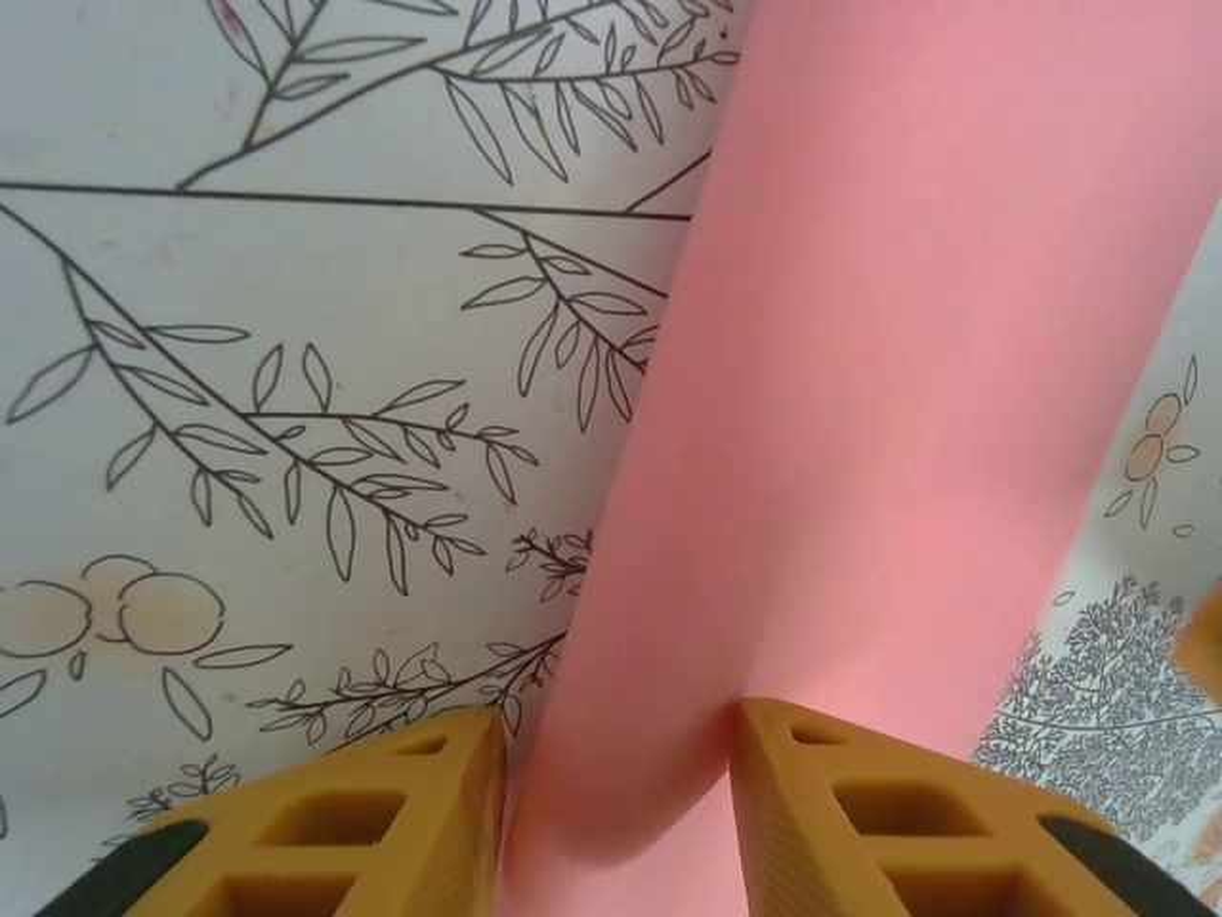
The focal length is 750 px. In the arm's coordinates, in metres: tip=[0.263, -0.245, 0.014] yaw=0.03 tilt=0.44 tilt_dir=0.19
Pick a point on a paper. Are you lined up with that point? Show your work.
Paper: pixel (898, 383)
Where the gripper would land: (618, 739)
Gap right in the picture ≈ 0.039 m
Gap up in the picture ≈ 0.040 m
Picture right, in the arm's axes = (cos(yaw), sin(yaw)) = (cos(0.03), sin(0.03)) = (1.000, 0.030)
Picture up, in the arm's axes = (-sin(yaw), cos(yaw)) = (-0.030, 1.000)
Move = gap right × picture right + gap up × picture up = 0.039 × (1.000, 0.030) + 0.040 × (-0.030, 1.000) = (0.038, 0.041) m
Target = tip + move = (0.263, -0.245) + (0.038, 0.041) = (0.301, -0.204) m
Length of the move = √(0.038² + 0.041²) = 0.056 m
Lined up (within 0.02 m)? 0.056 ≥ 0.02, so no
